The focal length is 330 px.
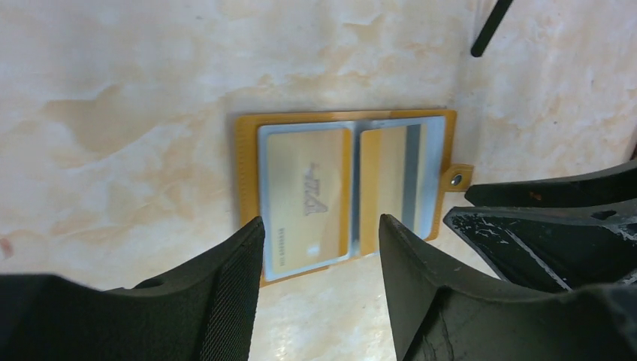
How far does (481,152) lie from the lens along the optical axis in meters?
0.266

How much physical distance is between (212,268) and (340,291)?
168mm

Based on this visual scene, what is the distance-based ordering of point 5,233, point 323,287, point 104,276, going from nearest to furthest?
point 5,233, point 104,276, point 323,287

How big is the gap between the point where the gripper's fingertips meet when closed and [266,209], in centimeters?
4.8

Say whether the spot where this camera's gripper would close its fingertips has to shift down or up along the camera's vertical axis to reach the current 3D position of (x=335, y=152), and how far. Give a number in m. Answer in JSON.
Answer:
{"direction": "up", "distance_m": 0.036}

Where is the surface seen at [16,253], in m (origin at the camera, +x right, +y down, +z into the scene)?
(-0.139, 0.033, 0.145)

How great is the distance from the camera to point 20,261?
0.146 metres

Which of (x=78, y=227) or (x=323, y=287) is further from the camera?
(x=323, y=287)

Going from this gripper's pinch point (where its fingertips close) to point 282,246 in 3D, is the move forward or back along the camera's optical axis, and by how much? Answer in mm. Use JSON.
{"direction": "forward", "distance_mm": 45}

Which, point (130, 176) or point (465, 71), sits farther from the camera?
point (465, 71)

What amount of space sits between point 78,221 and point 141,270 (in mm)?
39

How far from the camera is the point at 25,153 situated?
0.137 meters

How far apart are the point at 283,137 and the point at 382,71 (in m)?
0.078

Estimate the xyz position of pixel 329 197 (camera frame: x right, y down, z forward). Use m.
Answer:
(0.003, 0.010, 0.201)

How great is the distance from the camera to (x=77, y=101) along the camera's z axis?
0.140 metres

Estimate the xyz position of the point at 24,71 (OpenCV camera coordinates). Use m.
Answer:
(-0.121, -0.044, 0.130)

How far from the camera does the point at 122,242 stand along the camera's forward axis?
16.3 centimetres

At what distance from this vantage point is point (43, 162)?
140mm

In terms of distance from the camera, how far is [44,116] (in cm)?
13.7

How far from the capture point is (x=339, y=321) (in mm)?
246

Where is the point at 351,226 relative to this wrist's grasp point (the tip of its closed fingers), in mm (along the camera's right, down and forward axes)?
(19, 11, 66)

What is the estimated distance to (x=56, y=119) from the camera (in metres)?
0.138

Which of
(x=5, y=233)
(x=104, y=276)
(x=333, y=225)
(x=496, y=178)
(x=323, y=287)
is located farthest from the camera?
(x=496, y=178)

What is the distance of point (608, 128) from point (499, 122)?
0.183 meters

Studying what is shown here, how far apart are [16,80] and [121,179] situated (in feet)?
0.178

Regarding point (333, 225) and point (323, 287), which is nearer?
point (333, 225)

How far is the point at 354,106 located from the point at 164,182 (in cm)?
11.6
